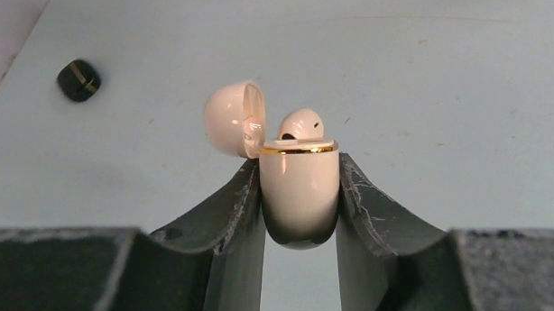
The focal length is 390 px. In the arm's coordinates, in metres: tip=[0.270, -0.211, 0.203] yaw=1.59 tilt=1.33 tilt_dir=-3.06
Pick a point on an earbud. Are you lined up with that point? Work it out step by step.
Earbud: pixel (301, 126)
Where the gripper would land if it went straight down: (304, 162)
Offset right in the picture ≈ 0.006 m
Offset up in the picture ≈ 0.003 m
Picture right, in the arm's axes = (cos(yaw), sin(yaw)) = (cos(1.59), sin(1.59)) = (-0.019, 1.000)
Picture up, in the arm's axes = (-sin(yaw), cos(yaw)) = (-1.000, -0.019)
Move = offset right × picture right + offset up × picture up = 0.006 × (-0.019, 1.000) + 0.003 × (-1.000, -0.019) = (-0.003, 0.006) m
New position = tip + move = (0.270, -0.211) + (-0.003, 0.006) = (0.267, -0.205) m
Length of the move = √((-0.003)² + 0.006²) = 0.007 m
Lined up (within 0.02 m)? 0.007 < 0.02, so yes
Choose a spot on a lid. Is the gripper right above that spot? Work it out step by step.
Lid: pixel (235, 110)
Where the gripper would land if it went straight down: (304, 162)
Offset right in the picture ≈ -0.005 m
Offset up in the picture ≈ -0.002 m
Picture right, in the arm's axes = (cos(yaw), sin(yaw)) = (cos(1.59), sin(1.59)) = (-0.019, 1.000)
Picture up, in the arm's axes = (-sin(yaw), cos(yaw)) = (-1.000, -0.019)
Move = offset right × picture right + offset up × picture up = -0.005 × (-0.019, 1.000) + (-0.002) × (-1.000, -0.019) = (0.002, -0.005) m
New position = tip + move = (0.270, -0.211) + (0.002, -0.005) = (0.272, -0.216) m
Length of the move = √(0.002² + (-0.005)²) = 0.005 m
Lined up (within 0.02 m)? 0.005 < 0.02, so yes
